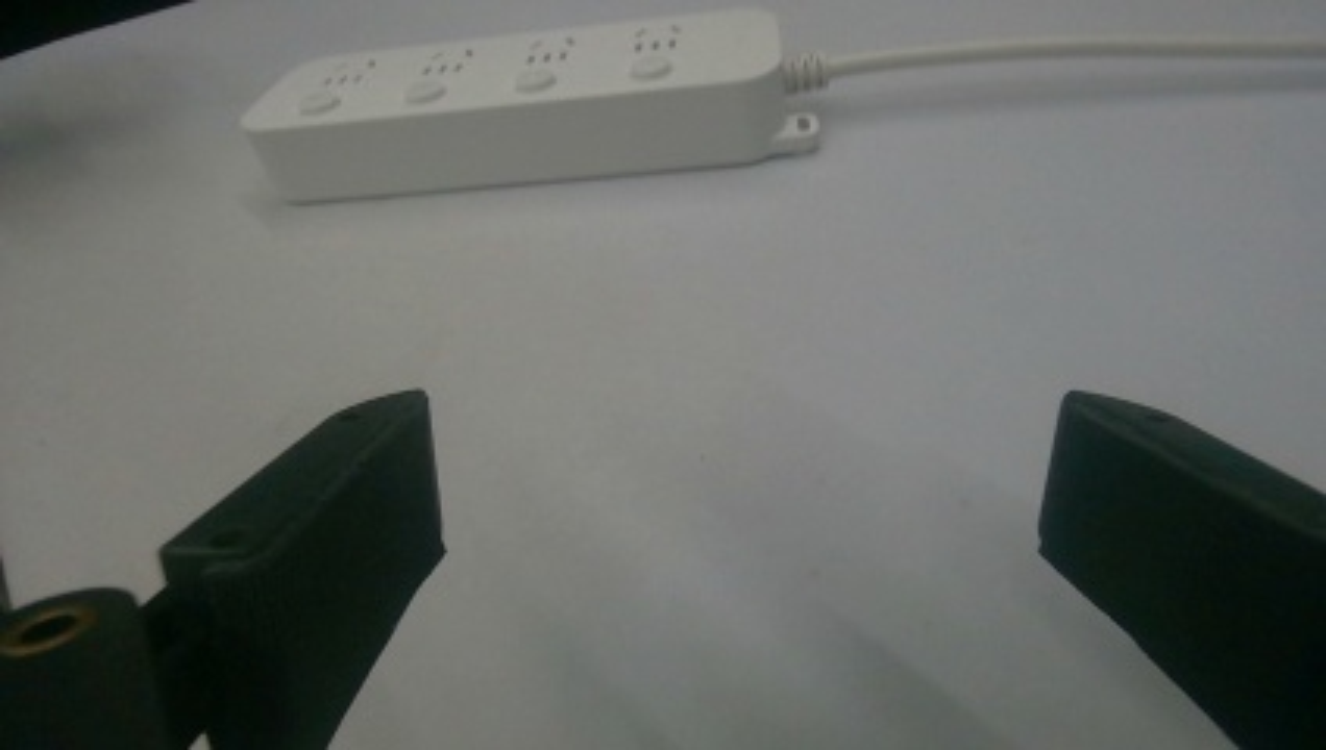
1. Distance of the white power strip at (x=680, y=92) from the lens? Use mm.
225 mm
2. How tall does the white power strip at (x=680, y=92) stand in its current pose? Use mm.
34 mm
